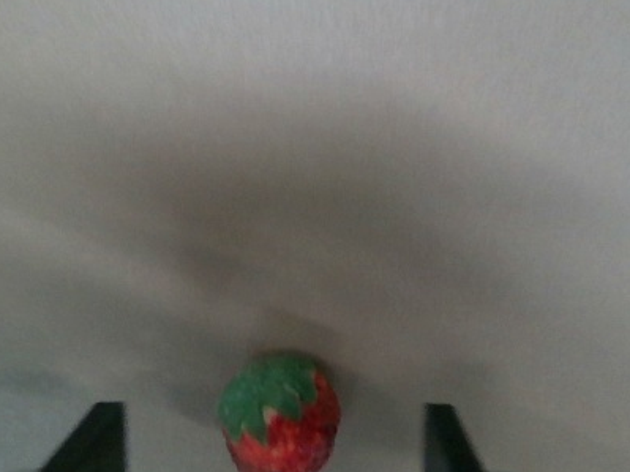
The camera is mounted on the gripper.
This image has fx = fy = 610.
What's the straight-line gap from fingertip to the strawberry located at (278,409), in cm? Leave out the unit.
1.7
